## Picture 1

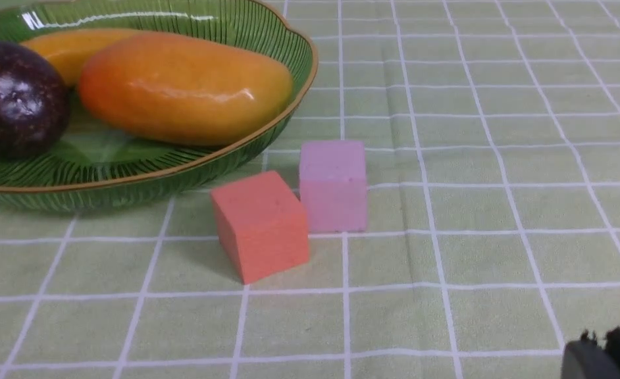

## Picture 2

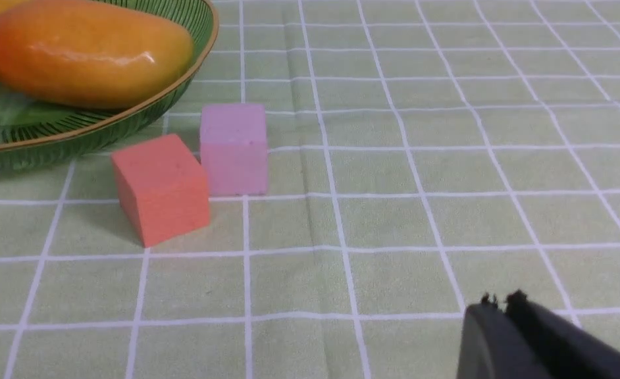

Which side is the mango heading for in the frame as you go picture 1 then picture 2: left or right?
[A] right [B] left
B

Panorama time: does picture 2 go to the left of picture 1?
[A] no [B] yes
A

